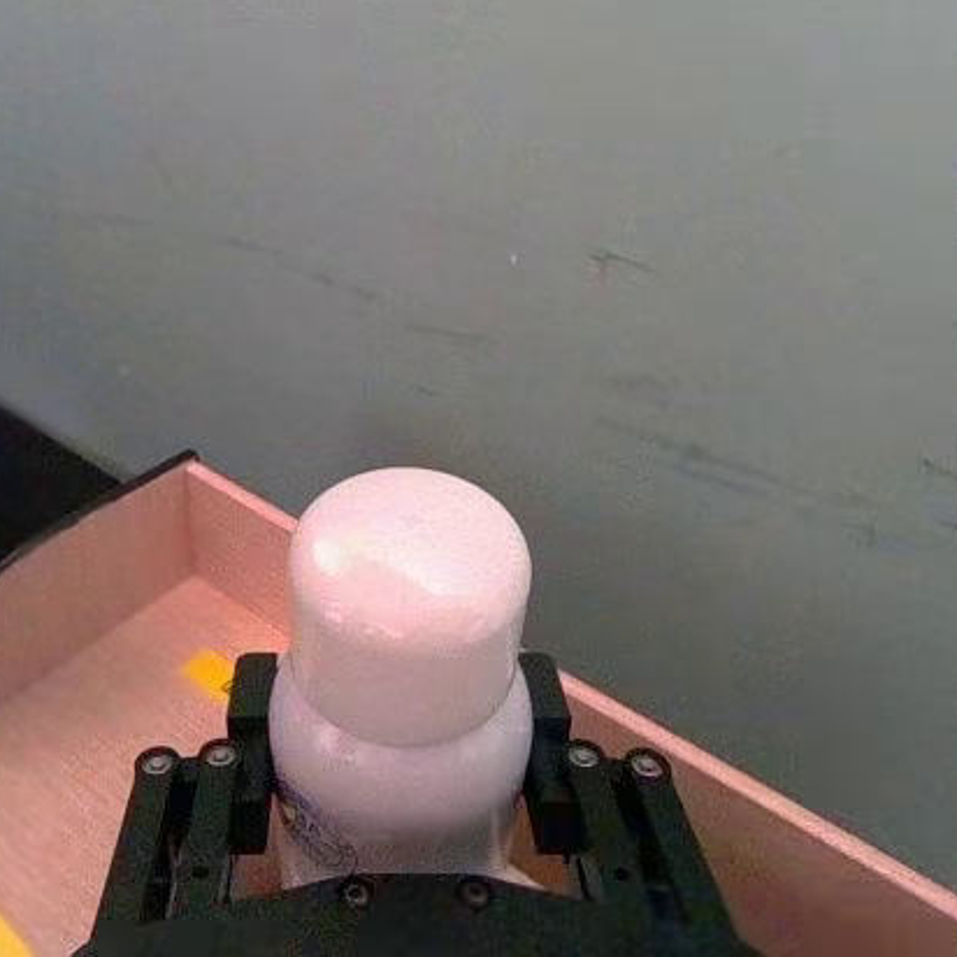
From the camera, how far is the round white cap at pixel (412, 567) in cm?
11.9 cm.
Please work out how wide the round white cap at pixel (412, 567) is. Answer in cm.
3.1 cm.
